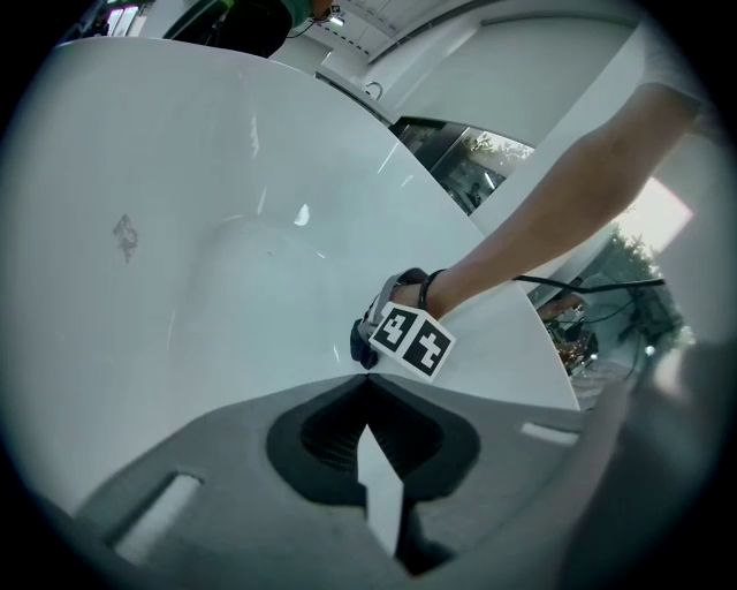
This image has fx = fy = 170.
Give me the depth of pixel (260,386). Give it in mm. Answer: 294 mm
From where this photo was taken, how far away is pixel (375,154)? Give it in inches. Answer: 22.1 in
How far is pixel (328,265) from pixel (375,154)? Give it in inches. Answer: 18.1 in
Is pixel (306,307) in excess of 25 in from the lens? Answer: No
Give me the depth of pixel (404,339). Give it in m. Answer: 0.186 m
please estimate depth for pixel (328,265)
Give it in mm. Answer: 589 mm
